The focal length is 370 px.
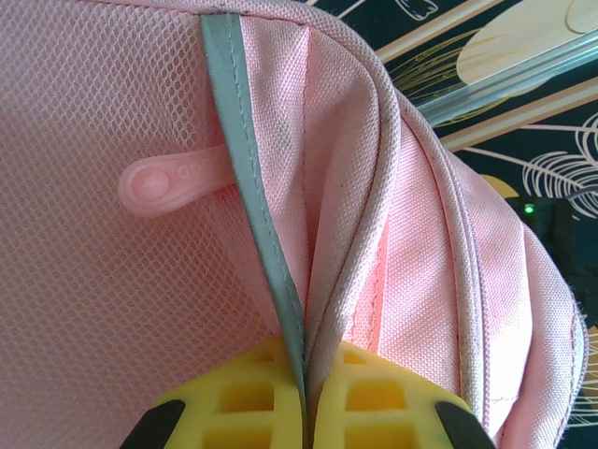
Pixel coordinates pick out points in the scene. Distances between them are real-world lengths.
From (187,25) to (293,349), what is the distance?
8.7 cm

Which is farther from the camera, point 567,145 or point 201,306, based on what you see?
point 567,145

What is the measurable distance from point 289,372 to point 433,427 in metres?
0.03

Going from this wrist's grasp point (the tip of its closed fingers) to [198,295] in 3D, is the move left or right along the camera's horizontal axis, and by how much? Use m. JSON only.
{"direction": "left", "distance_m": 0.029}

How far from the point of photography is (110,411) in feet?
0.32

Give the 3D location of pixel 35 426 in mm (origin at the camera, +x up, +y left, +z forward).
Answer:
(-53, 69, 97)

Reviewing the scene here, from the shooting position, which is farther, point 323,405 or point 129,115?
point 129,115

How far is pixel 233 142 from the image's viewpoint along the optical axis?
9.0 cm

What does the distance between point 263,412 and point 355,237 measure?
0.04 meters

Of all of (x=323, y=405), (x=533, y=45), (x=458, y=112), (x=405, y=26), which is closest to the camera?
(x=323, y=405)

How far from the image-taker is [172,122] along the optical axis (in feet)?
0.33

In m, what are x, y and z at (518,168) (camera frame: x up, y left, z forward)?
(0.120, -0.458, 0.760)

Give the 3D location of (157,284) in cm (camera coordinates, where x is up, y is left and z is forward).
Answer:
(-1.6, 3.9, 10.3)

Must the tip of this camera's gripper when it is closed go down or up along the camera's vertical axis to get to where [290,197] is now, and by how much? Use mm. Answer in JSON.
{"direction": "up", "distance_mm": 41}

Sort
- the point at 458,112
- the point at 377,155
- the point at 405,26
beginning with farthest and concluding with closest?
the point at 458,112 → the point at 405,26 → the point at 377,155

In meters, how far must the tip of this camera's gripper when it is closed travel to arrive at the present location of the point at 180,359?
0.03

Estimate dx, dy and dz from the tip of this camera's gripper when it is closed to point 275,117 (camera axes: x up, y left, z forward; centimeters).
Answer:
(6.2, 0.7, 0.1)

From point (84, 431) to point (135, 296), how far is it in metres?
0.04

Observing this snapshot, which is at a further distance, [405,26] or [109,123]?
[405,26]

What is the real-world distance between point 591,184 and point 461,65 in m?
0.33

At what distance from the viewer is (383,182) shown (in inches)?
3.23

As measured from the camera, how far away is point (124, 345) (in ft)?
0.33

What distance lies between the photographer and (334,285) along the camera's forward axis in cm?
7.8

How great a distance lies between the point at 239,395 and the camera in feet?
0.23

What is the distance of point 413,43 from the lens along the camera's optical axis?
636 millimetres

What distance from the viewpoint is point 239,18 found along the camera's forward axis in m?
0.10

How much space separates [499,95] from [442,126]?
0.420 ft
